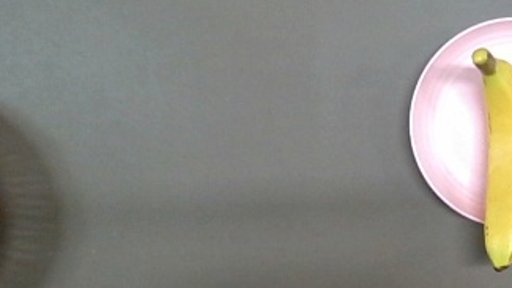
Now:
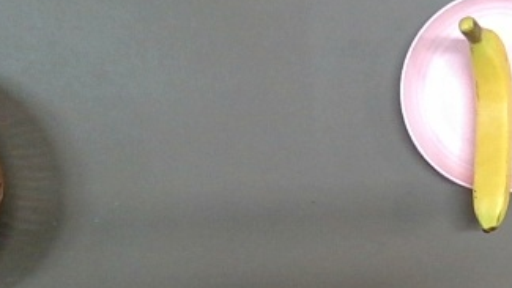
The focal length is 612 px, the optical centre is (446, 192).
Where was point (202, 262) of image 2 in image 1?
out of view
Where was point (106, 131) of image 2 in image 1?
[104, 159]
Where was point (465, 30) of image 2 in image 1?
[478, 62]
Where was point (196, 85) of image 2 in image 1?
[198, 113]
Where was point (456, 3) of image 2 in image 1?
[468, 32]
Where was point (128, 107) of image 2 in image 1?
[127, 135]
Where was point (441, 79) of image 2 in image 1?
[452, 109]
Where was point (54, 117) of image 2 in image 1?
[51, 144]
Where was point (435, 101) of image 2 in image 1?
[446, 132]
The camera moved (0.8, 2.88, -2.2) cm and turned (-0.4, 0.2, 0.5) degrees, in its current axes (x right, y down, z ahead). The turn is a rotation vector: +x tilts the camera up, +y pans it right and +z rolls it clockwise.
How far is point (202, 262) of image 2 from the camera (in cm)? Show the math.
Match in image 1: out of view, so can't triangulate
Depth by eye ≈ 64.4 cm
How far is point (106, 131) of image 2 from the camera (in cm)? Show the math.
Match in image 1: (104, 159)
Lens distortion: small
Without the rotation = (104, 159) rotated by (0.4, -0.2, -0.5) degrees = (101, 158)
Disparity in y = 158 - 131 = 27 px
Pixels from centre = 158 - 192 = -34 px
Depth = (focal length × move down - pixels from centre × move ahead) / disparity = (612 × 2.88 - (-34) × (-2.2)) / 27 = (1762.56 - 74.8) / 27 = 1687.76 / 27 = 62.5 cm
